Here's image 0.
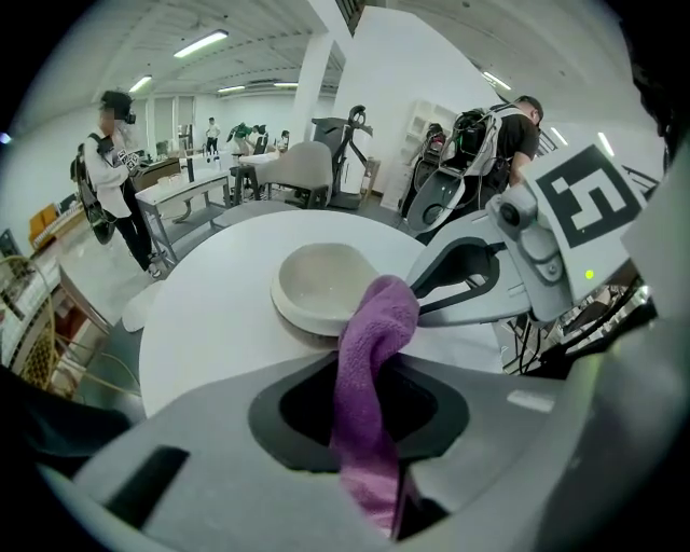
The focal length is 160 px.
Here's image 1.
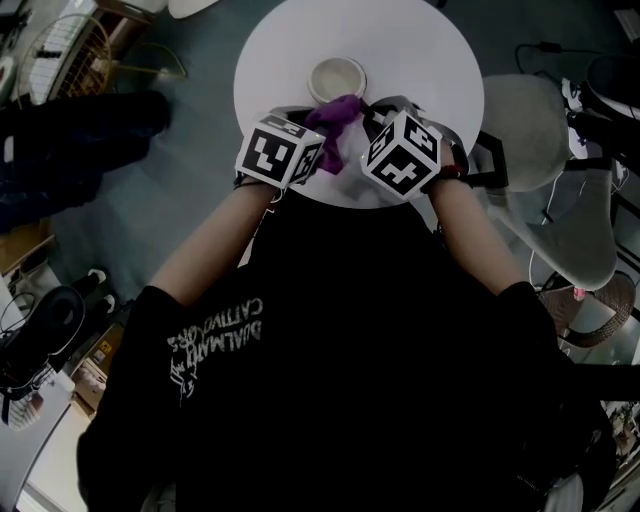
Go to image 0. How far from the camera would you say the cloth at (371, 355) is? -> 3.1 inches.
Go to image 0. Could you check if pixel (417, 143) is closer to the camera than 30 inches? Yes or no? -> No.
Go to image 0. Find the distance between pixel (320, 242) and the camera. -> 11.7 inches.
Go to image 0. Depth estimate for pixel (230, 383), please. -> 4.5 inches.
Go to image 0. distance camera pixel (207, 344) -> 5.2 inches.
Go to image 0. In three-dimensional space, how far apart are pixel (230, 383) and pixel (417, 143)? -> 120.4 inches.
